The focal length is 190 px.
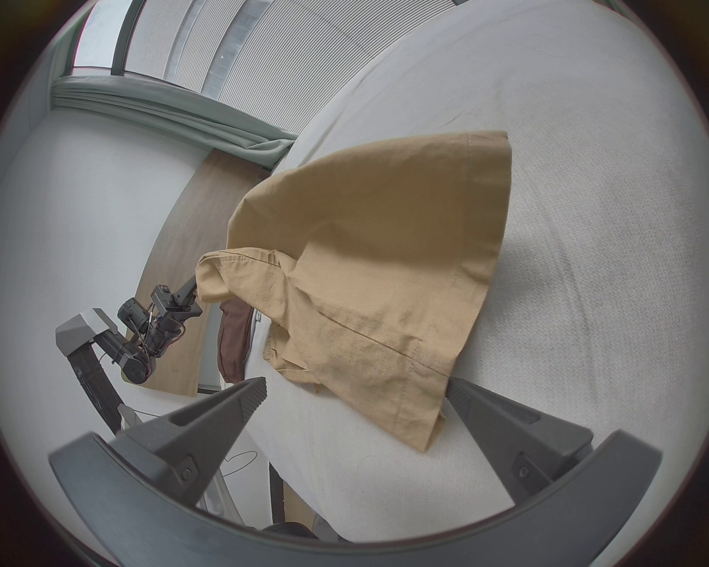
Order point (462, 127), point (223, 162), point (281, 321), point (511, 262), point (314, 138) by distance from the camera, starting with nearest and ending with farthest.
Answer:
point (511, 262)
point (462, 127)
point (281, 321)
point (314, 138)
point (223, 162)

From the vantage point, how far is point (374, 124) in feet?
0.915

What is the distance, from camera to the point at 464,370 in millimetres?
102

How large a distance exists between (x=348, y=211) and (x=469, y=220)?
0.077 meters

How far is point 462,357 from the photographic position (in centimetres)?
10.6

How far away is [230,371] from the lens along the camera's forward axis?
18.70 inches

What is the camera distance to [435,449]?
9.6cm

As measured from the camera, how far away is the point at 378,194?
0.103 metres

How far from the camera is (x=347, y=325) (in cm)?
11.5

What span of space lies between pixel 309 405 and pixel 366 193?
0.764 ft

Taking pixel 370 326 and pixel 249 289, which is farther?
pixel 249 289

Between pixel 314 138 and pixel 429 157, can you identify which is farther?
pixel 314 138

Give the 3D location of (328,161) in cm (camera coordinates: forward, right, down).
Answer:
(10.1, -1.5, -7.2)

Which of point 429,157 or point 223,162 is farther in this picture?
point 223,162

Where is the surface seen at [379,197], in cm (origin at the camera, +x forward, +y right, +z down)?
(10.4, 1.5, -5.0)

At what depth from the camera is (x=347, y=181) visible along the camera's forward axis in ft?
0.348

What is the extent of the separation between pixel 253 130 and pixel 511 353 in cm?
145.5

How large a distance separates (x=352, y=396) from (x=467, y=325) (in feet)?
0.289

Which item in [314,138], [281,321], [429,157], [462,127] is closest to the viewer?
[429,157]

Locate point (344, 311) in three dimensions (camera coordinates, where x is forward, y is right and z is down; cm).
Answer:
(11.6, -0.6, 1.6)

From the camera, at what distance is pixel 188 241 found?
79.5cm

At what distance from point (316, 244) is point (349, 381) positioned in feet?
0.359

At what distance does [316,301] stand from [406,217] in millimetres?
77
